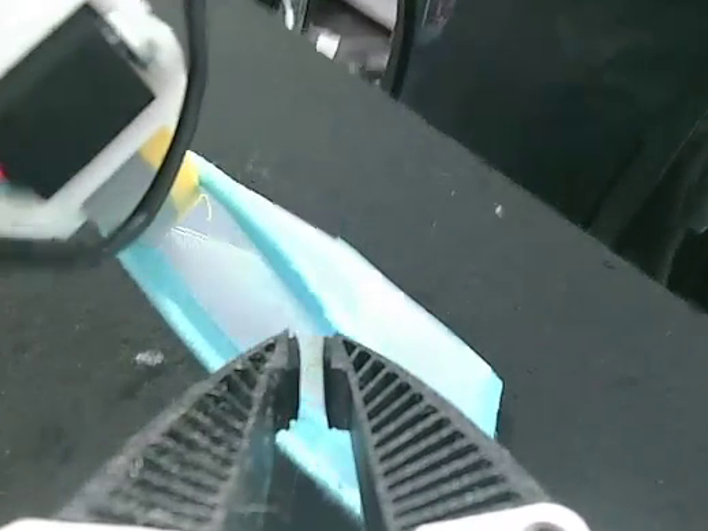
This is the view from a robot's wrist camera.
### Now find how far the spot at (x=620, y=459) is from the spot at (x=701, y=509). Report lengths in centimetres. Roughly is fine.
About 4 centimetres apart.

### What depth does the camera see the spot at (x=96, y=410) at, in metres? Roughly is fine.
Roughly 0.26 metres.

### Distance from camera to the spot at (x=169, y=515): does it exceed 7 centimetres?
Yes

